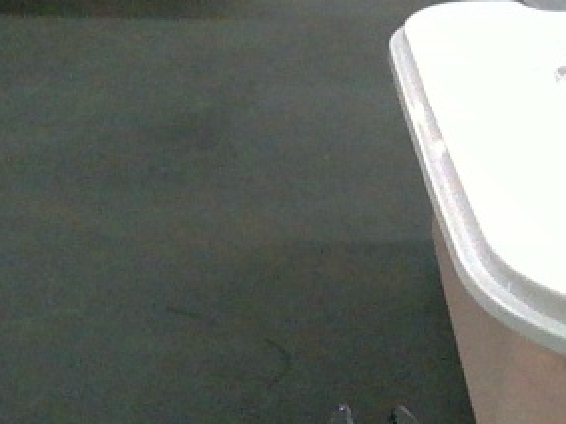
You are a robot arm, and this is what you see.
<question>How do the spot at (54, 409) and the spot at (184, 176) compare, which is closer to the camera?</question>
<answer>spot at (54, 409)</answer>
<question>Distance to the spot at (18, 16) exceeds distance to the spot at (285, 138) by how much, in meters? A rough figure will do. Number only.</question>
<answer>0.34</answer>
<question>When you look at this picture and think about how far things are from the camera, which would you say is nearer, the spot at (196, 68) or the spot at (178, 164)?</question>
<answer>spot at (178, 164)</answer>
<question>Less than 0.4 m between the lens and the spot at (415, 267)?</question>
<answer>No</answer>
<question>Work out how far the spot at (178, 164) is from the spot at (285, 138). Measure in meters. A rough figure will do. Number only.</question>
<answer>0.11</answer>
